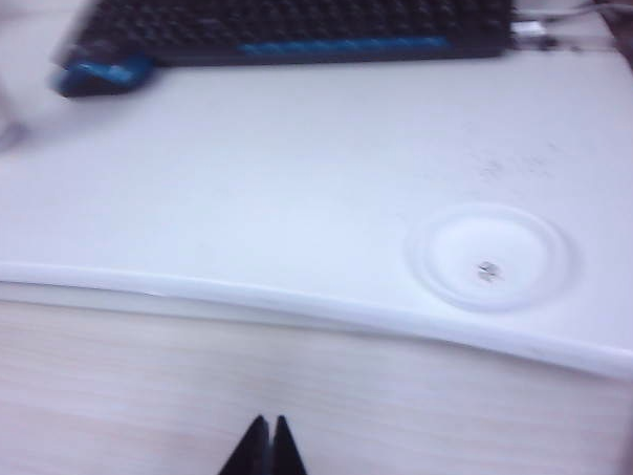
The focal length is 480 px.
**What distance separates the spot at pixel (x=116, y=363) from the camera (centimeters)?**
29.6 cm.

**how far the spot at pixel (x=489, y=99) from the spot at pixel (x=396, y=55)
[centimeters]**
I'd say 9.3 cm.

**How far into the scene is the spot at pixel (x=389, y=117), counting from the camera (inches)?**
I'd say 13.5 in.

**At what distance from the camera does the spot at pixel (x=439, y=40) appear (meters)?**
It's roughly 0.381 m from the lens.

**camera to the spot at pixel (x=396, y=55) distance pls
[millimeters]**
Depth: 394 mm.

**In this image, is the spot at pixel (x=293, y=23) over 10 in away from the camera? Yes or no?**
yes

